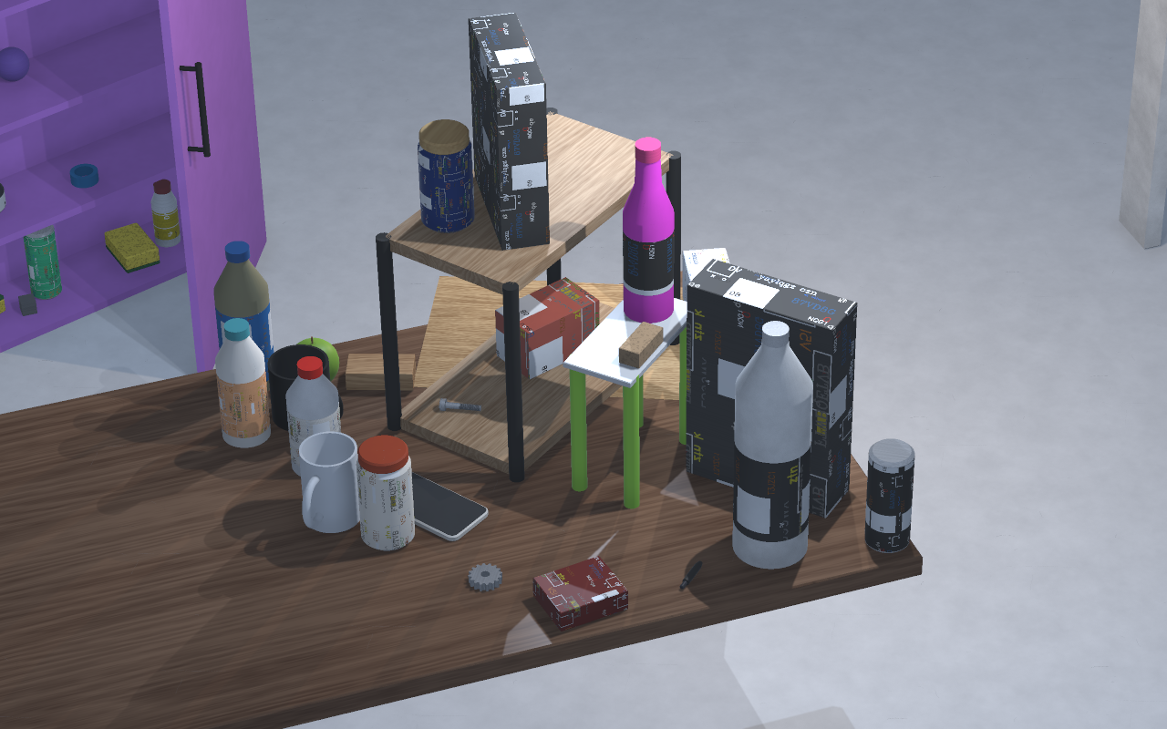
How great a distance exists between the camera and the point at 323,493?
12.337 feet

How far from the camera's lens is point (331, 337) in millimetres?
5408

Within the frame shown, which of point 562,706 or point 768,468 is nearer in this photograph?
point 768,468

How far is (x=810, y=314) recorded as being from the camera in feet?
12.034

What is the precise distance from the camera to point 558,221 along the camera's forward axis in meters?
3.819

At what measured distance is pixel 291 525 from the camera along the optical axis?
12.493ft

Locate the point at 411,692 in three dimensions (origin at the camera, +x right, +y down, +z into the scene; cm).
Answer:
(-19.2, 36.7, 359.4)

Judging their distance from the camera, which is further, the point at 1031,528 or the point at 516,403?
the point at 1031,528

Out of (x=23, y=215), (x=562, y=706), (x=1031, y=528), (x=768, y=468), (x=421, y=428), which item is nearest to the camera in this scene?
(x=768, y=468)

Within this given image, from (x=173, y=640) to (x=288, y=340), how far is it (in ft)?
5.896

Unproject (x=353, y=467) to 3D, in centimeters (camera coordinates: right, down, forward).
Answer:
(-27.0, 12.1, 376.0)

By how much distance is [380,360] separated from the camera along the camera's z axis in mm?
4033

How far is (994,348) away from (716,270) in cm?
169.9

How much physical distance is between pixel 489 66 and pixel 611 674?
1305 mm

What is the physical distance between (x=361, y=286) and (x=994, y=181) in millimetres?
1163

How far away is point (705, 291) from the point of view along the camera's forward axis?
146.09 inches

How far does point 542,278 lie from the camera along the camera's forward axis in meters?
5.543
